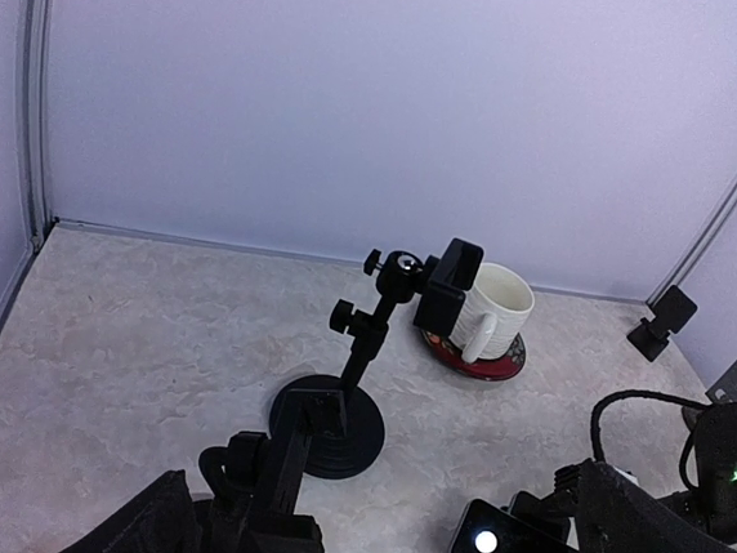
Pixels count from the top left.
Taking depth into account, the phone at (508, 544) and the point at (84, 326) are 18.1 inches apart.
Taking depth into account, the point at (553, 213) and the point at (123, 360) are 24.8 inches apart.
Taking depth into account, the point at (61, 76) and the point at (371, 30) are 14.2 inches apart.
Taking depth into account, the point at (583, 59) and the point at (414, 102) are 9.7 inches apart.
The camera depth at the phone at (508, 544) is 13.2 inches.
The distance between the lens and the point at (123, 360) is 15.8 inches.
